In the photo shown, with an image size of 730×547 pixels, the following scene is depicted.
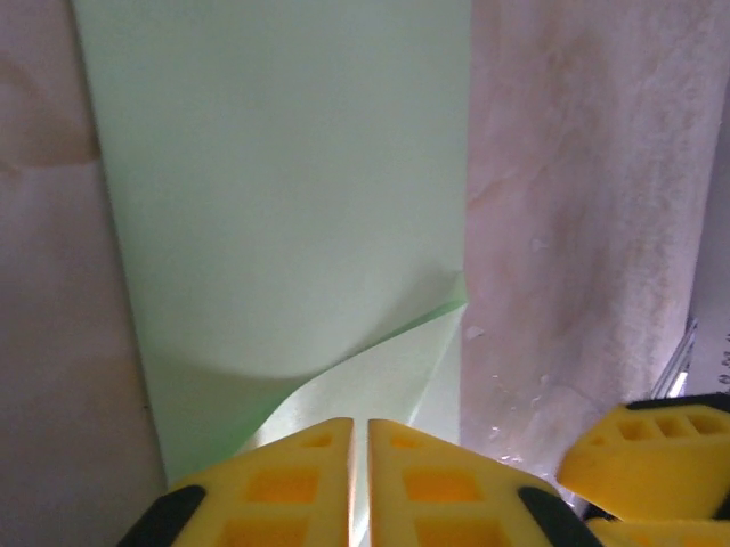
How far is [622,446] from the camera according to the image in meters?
0.156

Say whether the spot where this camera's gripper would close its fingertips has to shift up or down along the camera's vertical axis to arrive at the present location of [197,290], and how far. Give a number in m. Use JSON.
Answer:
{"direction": "up", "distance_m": 0.032}

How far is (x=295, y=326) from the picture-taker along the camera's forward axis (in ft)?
0.316

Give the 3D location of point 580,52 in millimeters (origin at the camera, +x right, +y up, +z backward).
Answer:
(89, 90, -179)

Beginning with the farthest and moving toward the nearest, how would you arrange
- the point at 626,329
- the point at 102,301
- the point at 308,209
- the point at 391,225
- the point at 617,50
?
the point at 626,329, the point at 617,50, the point at 391,225, the point at 308,209, the point at 102,301

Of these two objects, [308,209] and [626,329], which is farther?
[626,329]

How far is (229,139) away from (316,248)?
2.9 cm

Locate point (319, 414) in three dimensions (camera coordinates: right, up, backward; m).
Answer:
(-0.009, -0.032, -0.106)

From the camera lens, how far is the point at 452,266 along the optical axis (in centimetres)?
13.7

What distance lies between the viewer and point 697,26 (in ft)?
1.032

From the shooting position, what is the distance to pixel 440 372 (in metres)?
0.142

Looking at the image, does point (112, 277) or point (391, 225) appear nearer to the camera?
point (112, 277)

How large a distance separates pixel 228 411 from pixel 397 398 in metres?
0.055

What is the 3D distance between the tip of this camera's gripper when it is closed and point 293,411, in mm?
17

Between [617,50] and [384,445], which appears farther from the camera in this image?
[617,50]

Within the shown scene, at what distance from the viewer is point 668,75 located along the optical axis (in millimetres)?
283

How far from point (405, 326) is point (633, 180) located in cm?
21.8

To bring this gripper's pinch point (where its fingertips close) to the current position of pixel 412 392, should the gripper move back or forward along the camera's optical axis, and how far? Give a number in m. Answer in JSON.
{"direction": "forward", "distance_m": 0.039}

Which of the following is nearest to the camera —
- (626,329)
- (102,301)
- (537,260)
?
(102,301)

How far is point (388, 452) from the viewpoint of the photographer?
2.92 inches

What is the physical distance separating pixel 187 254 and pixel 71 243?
18mm

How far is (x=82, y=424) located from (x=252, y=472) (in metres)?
0.027

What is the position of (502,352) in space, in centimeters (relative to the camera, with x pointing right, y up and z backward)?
(5.6, -2.9, -17.3)

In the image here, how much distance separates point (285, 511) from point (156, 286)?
0.040 m

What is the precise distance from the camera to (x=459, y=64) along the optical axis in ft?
0.401

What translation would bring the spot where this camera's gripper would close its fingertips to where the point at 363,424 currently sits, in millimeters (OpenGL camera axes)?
(1, -5, -25)

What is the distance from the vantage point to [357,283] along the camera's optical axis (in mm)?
108
